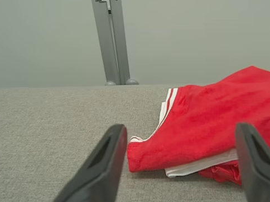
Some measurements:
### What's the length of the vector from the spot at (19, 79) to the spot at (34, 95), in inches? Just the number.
15.7

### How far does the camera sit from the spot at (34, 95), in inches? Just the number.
18.9

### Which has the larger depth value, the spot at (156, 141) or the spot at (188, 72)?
spot at (188, 72)

